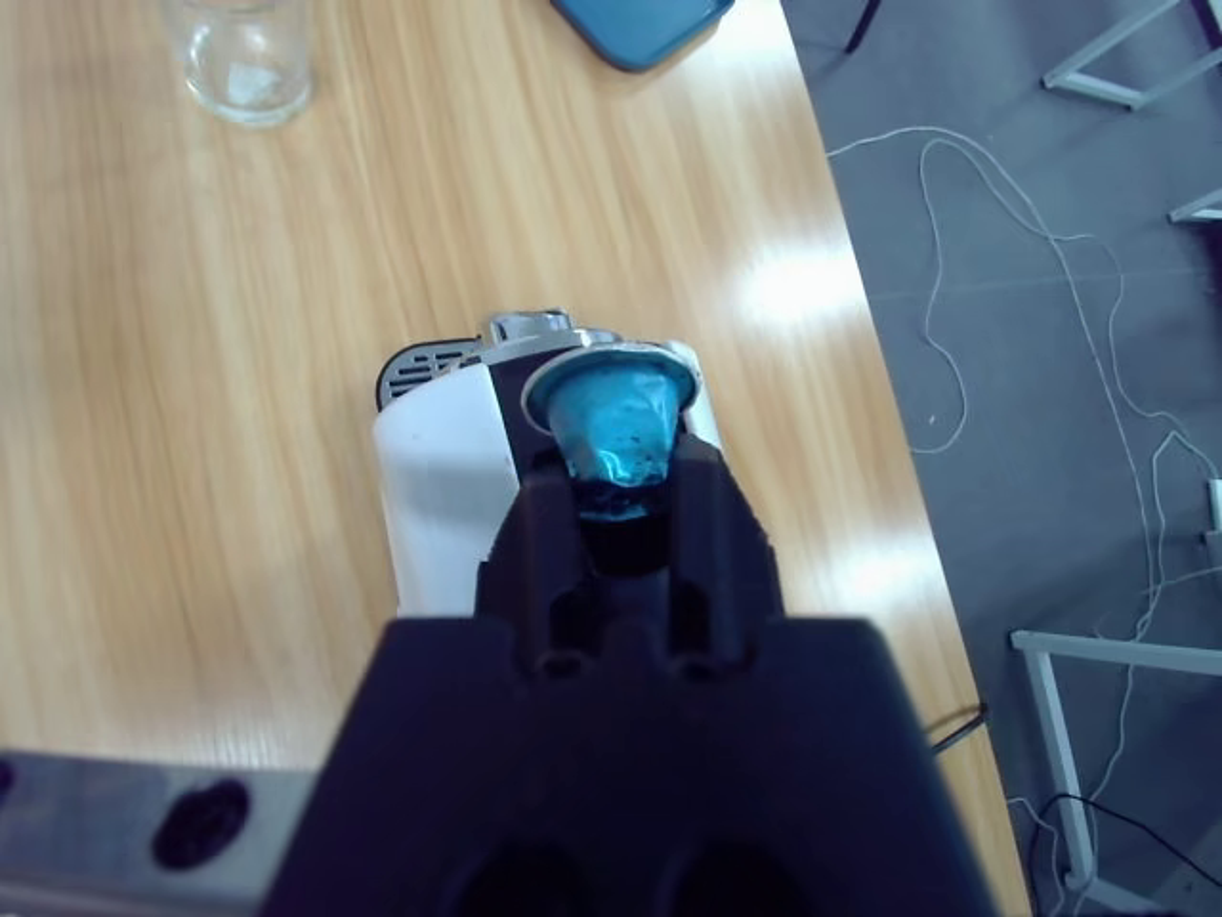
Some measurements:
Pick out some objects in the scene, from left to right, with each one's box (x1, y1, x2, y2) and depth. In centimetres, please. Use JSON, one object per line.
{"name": "clear glass cup", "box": [162, 0, 313, 126], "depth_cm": 32.2}
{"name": "white metal frame", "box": [1010, 630, 1222, 913], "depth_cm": 153.2}
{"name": "white metal frame", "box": [1043, 0, 1222, 111], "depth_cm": 209.2}

